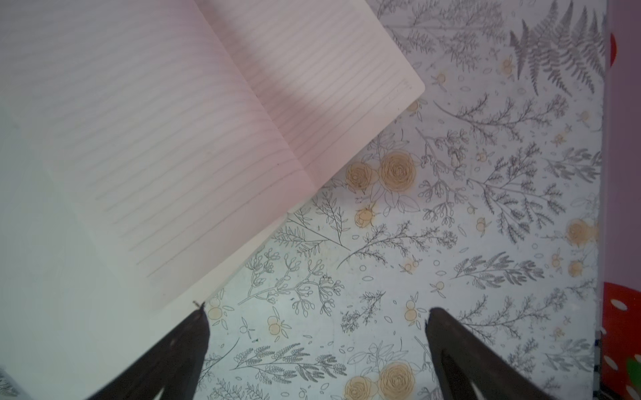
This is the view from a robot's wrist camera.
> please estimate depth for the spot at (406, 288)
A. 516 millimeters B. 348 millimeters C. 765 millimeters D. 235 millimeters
D. 235 millimeters
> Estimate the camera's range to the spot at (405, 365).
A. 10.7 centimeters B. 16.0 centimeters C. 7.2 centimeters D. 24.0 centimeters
D. 24.0 centimeters
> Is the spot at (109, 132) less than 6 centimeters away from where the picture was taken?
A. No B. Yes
A. No
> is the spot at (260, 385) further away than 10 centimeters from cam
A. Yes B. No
A. Yes
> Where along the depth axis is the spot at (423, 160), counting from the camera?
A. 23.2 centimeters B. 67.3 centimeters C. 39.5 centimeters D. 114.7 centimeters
A. 23.2 centimeters
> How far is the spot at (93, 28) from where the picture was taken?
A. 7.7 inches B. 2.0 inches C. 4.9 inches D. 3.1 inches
C. 4.9 inches
